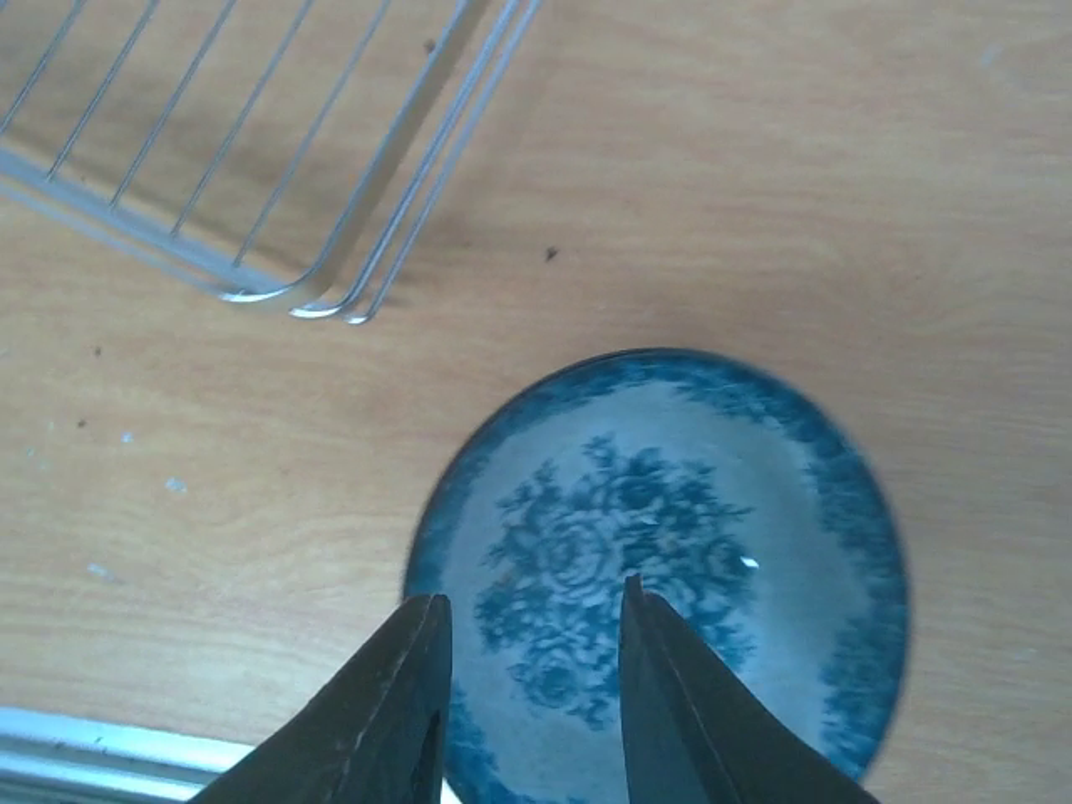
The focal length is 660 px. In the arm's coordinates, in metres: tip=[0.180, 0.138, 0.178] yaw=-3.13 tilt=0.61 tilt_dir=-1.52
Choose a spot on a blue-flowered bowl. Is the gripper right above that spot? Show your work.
Blue-flowered bowl: pixel (737, 536)
Going straight down, the gripper lands at: (545, 572)
Offset right in the picture: about 0.053 m
Offset up in the picture: about 0.009 m
Picture right, in the arm's axes = (cos(yaw), sin(yaw)) = (cos(-3.13), sin(-3.13)) = (-1.000, -0.012)
Picture up, in the arm's axes = (-sin(yaw), cos(yaw)) = (0.012, -1.000)
Move = offset right * picture right + offset up * picture up = 0.053 * (-1.000, -0.012) + 0.009 * (0.012, -1.000) = (-0.053, -0.010) m
Goal = tip + move = (0.180, 0.138) + (-0.053, -0.010) = (0.127, 0.128) m
Distance to move = sqrt((-0.053)^2 + (-0.010)^2) = 0.054 m
Lined up (within 0.02 m)? 0.054 >= 0.02, so no
